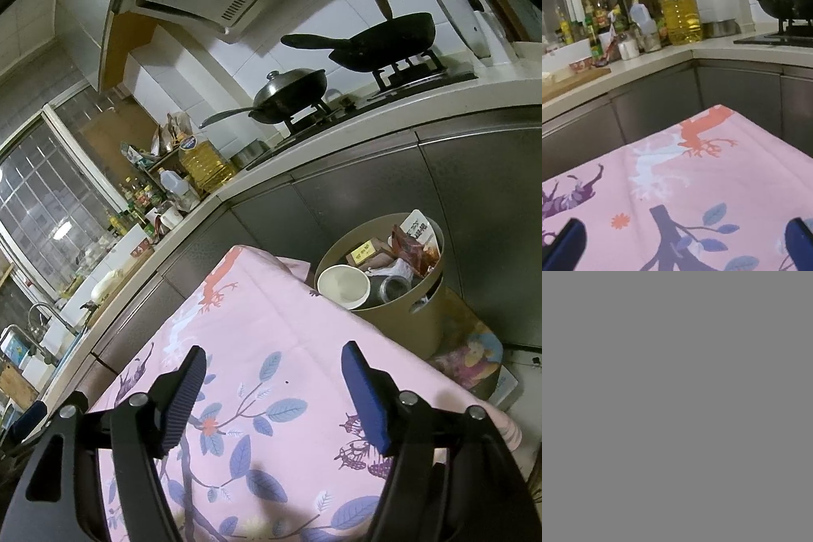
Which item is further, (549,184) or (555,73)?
(555,73)

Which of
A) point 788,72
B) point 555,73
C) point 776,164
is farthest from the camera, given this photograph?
point 555,73

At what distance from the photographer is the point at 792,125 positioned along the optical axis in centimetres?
70.9

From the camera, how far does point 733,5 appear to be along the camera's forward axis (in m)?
1.152

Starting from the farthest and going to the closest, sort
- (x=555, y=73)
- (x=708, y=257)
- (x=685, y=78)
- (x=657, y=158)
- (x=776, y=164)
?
1. (x=555, y=73)
2. (x=685, y=78)
3. (x=657, y=158)
4. (x=776, y=164)
5. (x=708, y=257)

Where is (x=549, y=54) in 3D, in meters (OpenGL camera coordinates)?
(-0.624, 0.408, -1.038)

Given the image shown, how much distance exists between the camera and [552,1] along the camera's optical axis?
1.148 m

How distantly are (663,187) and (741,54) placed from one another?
0.550m

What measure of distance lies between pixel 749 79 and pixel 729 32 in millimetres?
496

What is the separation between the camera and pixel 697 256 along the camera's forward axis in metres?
0.270

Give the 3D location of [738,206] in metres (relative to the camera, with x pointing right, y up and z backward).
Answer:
(0.086, -0.099, -0.327)

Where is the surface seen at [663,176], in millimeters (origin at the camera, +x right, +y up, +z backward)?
(-25, -72, -425)

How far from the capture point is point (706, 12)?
4.017ft

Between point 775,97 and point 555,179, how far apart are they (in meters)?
0.665

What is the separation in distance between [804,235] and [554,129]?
72.7 centimetres

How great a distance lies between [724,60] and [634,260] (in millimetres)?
730

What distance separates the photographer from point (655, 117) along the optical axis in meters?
0.901

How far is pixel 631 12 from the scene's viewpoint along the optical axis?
110.2 centimetres

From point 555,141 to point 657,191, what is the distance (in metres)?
0.451

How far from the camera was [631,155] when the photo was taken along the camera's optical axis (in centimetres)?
51.8

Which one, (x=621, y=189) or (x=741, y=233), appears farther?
(x=621, y=189)

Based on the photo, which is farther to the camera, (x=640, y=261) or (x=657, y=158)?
(x=657, y=158)

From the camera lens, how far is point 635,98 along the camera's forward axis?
0.832m
